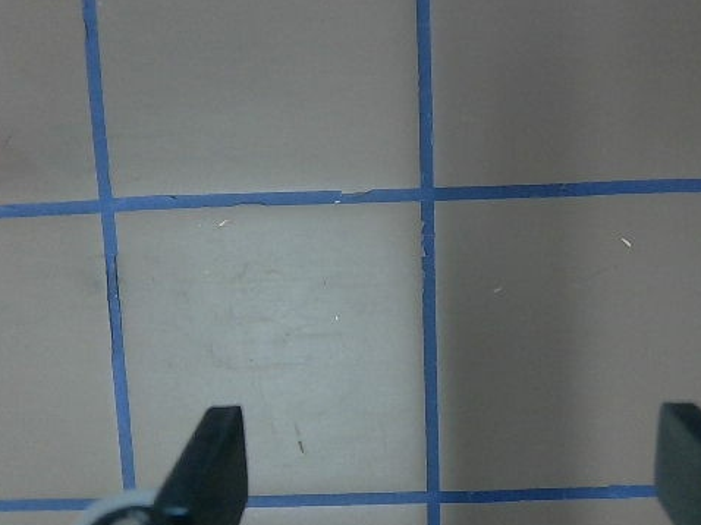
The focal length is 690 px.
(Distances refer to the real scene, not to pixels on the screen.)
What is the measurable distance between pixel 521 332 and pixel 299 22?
0.919 ft

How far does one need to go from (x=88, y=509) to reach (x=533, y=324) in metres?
0.381

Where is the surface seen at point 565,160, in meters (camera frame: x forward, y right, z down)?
(0.491, 0.157, -0.075)

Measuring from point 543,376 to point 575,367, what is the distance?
25 millimetres

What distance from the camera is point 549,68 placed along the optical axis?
483 mm

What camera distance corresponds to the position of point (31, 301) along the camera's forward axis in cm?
54.3

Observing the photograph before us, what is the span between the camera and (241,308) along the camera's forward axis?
530 millimetres

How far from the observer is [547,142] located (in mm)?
491

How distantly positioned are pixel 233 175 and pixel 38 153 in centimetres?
14.6

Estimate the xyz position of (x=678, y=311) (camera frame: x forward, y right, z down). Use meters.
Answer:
(0.500, 0.246, 0.037)

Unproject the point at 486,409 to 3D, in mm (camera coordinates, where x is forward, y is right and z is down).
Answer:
(524, 104, 114)

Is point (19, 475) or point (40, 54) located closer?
point (40, 54)

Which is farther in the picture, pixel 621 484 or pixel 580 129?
pixel 621 484

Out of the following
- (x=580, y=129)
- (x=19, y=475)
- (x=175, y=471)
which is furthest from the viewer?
(x=19, y=475)

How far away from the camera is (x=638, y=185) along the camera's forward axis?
489 millimetres

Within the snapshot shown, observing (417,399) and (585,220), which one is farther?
(417,399)

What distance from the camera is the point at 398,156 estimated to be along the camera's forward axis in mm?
502

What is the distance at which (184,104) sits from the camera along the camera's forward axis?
0.511 m

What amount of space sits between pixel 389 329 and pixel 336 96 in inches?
7.00

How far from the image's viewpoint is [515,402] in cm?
52.2

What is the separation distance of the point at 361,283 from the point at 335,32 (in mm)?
184

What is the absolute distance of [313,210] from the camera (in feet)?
1.686

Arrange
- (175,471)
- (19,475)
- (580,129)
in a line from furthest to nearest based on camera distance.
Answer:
(19,475) → (580,129) → (175,471)
